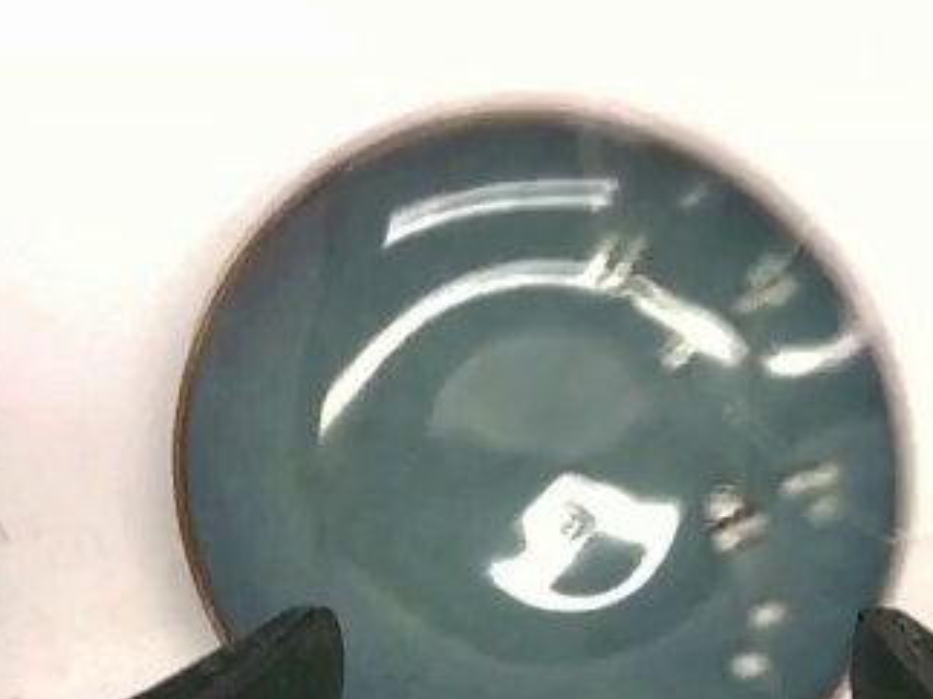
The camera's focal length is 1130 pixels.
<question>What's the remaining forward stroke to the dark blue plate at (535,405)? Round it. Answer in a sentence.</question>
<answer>Only counting the approach direction, the dark blue plate at (535,405) is forward of the fingertip plane by 17 cm.</answer>
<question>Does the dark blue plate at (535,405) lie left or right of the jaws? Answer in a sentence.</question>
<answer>With respect to the fingers, the dark blue plate at (535,405) is located on the left.</answer>
